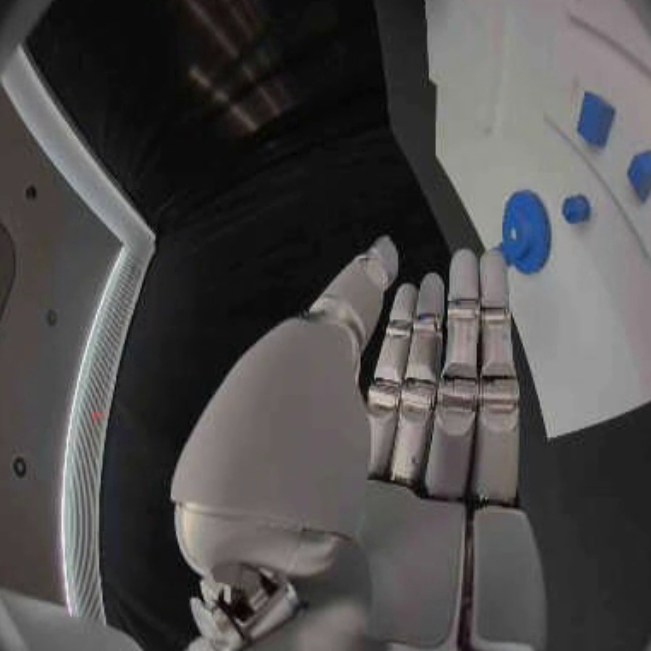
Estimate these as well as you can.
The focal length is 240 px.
Pixel [426, 260] or pixel [375, 185], which one's closer? Answer in JSON.
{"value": "pixel [426, 260]"}
Pixel [363, 245] or pixel [262, 240], which one's closer? Answer in JSON.
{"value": "pixel [363, 245]"}
Pixel [275, 293] or pixel [246, 166], which one's closer? Answer in JSON.
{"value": "pixel [275, 293]"}
Compute the depth of pixel [279, 144] in camera coordinates. (Unit: millimetres) Answer in JSON.
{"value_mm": 1346}
Next, the distance between pixel [375, 185] and pixel [246, 166]. (Unit: millimetres) Answer in JSON.
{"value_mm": 925}
Can you measure pixel [262, 240] to pixel [275, 293]? (Unit: millimetres) Answer in JSON.
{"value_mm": 310}
